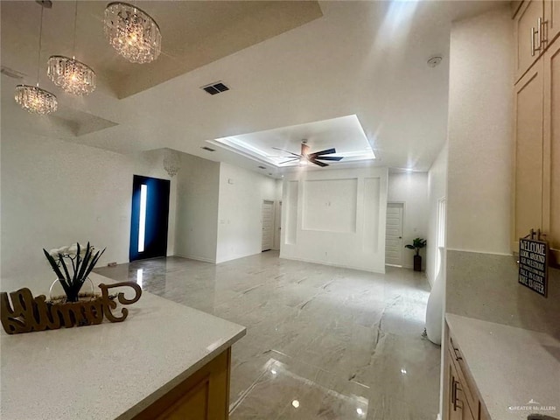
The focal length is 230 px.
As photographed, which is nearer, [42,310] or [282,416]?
[42,310]

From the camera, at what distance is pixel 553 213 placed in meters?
1.01

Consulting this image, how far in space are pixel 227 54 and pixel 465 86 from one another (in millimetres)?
1762

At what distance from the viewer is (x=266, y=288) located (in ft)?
14.4

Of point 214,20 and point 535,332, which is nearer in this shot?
point 535,332

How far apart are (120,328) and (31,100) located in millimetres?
2377

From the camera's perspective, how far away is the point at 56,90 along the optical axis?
266 cm

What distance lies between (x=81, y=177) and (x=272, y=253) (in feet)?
18.6

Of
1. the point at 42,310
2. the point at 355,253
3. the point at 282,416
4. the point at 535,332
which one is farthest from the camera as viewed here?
the point at 355,253

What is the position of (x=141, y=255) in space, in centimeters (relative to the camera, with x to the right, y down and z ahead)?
(-394, 130, 645)

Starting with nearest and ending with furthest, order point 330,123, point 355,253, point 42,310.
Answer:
point 42,310 → point 330,123 → point 355,253

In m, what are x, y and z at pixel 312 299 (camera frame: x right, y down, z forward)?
(0.56, 1.53, 3.87)

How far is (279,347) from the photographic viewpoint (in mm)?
2482

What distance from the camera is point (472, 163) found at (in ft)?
4.68

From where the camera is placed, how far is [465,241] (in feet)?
4.69

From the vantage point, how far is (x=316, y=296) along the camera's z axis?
159 inches

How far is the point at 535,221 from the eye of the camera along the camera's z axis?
44.5 inches

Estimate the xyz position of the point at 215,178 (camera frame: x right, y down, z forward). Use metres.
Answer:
(-1.82, -0.90, 6.43)

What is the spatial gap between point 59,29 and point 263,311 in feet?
12.5

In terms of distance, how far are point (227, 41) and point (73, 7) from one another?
4.02 feet

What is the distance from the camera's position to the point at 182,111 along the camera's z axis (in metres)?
3.05

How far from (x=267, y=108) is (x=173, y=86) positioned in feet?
3.52

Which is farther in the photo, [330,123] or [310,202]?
[310,202]
